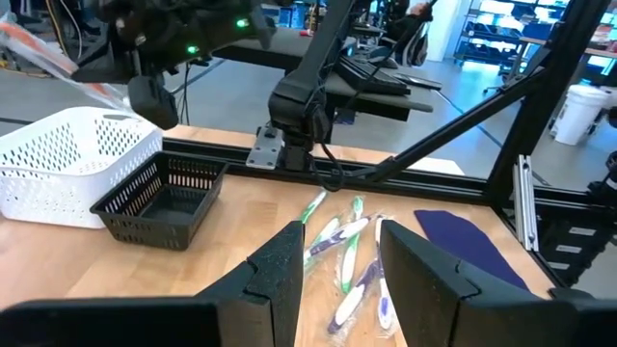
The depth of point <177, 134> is sixty-two centimetres.
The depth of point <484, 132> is three hundred thirty-nine centimetres.
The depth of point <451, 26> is four hundred forty-five centimetres.
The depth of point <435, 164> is sixty-six centimetres.
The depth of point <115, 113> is forty-nine centimetres.
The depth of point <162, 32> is thirty centimetres.
